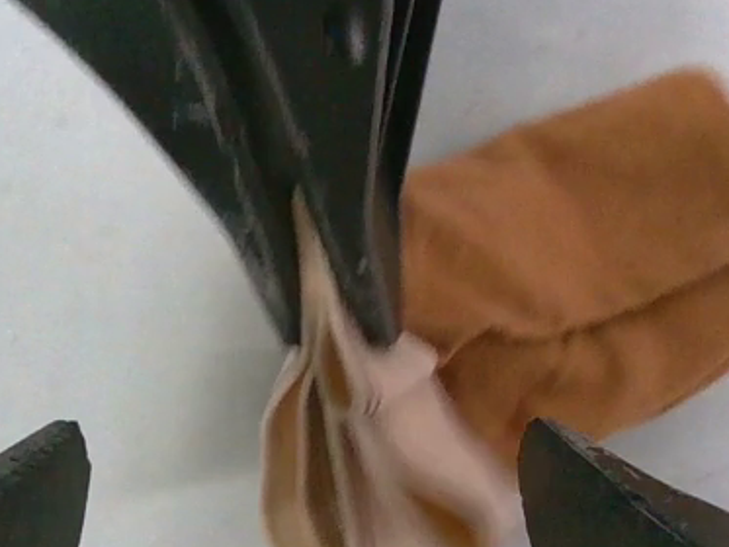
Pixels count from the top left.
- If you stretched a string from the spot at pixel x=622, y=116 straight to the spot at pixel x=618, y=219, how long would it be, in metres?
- Best guess: 0.035m.
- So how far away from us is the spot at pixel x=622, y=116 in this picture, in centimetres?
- Approximately 27.3cm.
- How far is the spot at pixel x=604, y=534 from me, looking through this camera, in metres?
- It's about 0.108m away.
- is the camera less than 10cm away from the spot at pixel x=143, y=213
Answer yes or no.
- no
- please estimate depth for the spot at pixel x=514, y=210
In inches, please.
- Its depth is about 9.7in.
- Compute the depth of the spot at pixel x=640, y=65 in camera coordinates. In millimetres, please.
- Roughly 312mm.
